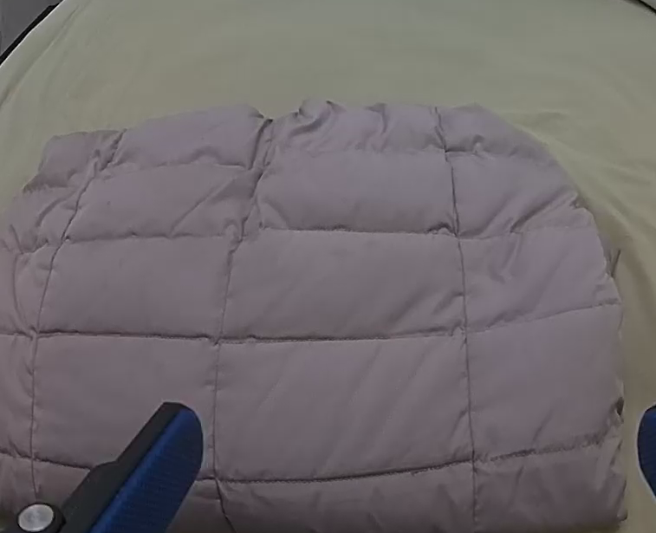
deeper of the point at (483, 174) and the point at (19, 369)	point at (483, 174)
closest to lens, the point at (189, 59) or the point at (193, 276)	point at (193, 276)
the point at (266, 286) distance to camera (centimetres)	26
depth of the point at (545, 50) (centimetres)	60
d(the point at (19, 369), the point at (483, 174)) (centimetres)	29
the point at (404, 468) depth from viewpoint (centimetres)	23
